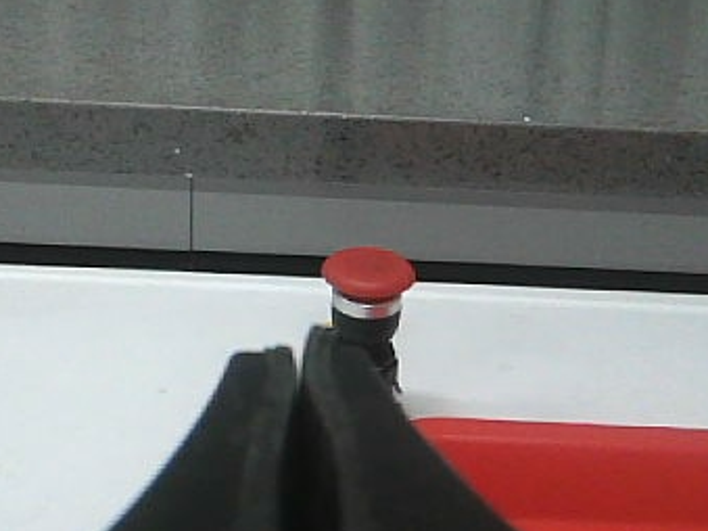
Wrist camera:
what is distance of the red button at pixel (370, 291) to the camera 40.8 centimetres
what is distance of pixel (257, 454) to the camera 9.5 centimetres
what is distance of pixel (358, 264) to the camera 42.3 centimetres
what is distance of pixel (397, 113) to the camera 53.7 centimetres
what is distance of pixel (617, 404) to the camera 48.6 centimetres
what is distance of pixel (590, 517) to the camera 40.7 centimetres
